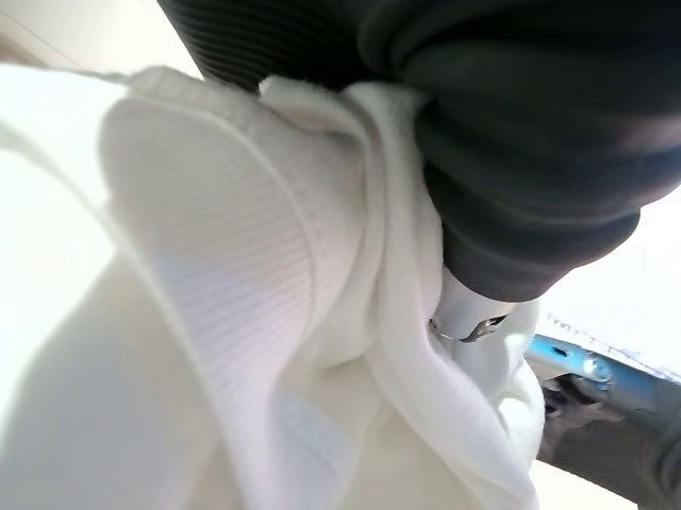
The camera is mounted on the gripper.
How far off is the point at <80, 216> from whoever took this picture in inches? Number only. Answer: 3.9
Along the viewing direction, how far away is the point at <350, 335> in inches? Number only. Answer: 3.2
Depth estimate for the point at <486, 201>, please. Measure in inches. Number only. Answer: 2.7
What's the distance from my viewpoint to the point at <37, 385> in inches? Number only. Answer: 2.5
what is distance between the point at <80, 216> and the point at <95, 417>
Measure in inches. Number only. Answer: 2.6
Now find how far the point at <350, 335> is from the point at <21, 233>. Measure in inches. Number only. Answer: 4.0
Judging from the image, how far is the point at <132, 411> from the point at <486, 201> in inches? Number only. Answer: 3.3
